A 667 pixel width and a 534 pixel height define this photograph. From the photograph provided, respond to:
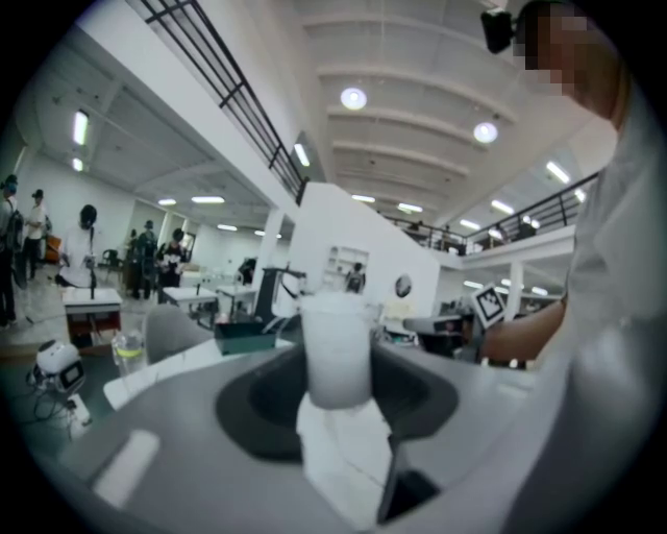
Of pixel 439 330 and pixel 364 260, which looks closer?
pixel 439 330

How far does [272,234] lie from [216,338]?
2971mm

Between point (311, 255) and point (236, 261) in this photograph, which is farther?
point (236, 261)

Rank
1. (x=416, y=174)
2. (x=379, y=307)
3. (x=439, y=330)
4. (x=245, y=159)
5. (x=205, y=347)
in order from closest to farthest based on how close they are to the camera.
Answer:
1. (x=439, y=330)
2. (x=205, y=347)
3. (x=245, y=159)
4. (x=379, y=307)
5. (x=416, y=174)

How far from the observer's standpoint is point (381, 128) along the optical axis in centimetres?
414.5

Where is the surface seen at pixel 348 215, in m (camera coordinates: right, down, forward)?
(0.379, -1.375, 3.891)

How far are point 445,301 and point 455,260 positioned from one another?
6.834ft

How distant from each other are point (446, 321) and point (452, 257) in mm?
6414

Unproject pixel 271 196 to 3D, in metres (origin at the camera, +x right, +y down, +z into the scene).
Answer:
(-1.211, -1.411, 2.784)

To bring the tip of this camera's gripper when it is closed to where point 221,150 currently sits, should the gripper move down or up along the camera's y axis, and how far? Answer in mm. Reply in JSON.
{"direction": "up", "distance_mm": 1545}

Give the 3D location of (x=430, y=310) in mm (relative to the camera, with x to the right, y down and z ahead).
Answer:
(2461, 1049, 3551)

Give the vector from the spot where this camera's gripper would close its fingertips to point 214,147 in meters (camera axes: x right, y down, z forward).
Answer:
(-1.452, -1.523, 1.226)

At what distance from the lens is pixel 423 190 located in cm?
636.8

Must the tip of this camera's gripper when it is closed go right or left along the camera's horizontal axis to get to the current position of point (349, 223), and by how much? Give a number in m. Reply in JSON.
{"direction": "right", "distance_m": 0.392}

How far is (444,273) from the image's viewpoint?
6.115m

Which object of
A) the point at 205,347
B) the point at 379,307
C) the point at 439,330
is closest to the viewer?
the point at 439,330

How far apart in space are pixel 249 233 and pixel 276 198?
12.689 ft

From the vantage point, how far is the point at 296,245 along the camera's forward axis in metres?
3.968

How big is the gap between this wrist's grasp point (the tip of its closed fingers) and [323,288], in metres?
3.709

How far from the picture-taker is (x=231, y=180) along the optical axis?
260.4 centimetres

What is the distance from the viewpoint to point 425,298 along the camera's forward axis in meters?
3.589

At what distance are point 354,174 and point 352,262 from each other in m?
5.109

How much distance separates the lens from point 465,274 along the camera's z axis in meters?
6.039

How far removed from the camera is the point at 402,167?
5.439m

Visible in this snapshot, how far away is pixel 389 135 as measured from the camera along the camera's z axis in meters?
4.314

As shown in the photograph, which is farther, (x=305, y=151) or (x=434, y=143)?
(x=305, y=151)

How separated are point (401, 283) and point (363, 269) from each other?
1013 millimetres
